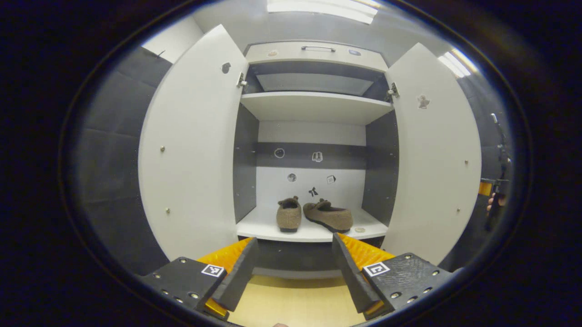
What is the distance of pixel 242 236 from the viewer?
393mm

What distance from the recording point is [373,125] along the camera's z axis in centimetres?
52.6

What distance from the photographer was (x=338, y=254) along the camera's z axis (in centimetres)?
11.4

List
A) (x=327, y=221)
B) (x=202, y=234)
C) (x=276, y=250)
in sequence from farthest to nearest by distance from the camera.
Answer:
1. (x=276, y=250)
2. (x=327, y=221)
3. (x=202, y=234)

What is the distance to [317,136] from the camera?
2.066 ft

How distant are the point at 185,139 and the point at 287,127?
0.498 m

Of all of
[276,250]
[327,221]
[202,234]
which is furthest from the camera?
[276,250]

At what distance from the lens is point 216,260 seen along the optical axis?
0.278 feet

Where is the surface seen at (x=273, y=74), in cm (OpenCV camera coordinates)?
(-7.6, -40.7, 46.9)

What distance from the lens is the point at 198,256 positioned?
0.195 m

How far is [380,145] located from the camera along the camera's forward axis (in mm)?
480

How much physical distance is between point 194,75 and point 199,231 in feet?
1.122

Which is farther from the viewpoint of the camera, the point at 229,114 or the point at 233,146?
the point at 233,146

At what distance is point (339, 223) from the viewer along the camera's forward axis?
0.373 m

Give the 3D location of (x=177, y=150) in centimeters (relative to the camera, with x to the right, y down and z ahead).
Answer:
(-18.3, -2.7, 17.7)

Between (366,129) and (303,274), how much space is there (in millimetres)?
757

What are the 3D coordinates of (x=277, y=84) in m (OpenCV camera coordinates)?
(-0.067, -0.411, 0.555)

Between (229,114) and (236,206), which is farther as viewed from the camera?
(236,206)

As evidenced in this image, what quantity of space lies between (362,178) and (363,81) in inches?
19.05

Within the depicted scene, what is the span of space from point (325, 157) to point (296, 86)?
1.296 ft

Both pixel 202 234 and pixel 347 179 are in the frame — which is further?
pixel 347 179

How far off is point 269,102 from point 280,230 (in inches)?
18.77

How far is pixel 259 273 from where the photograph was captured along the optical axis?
40.7 centimetres
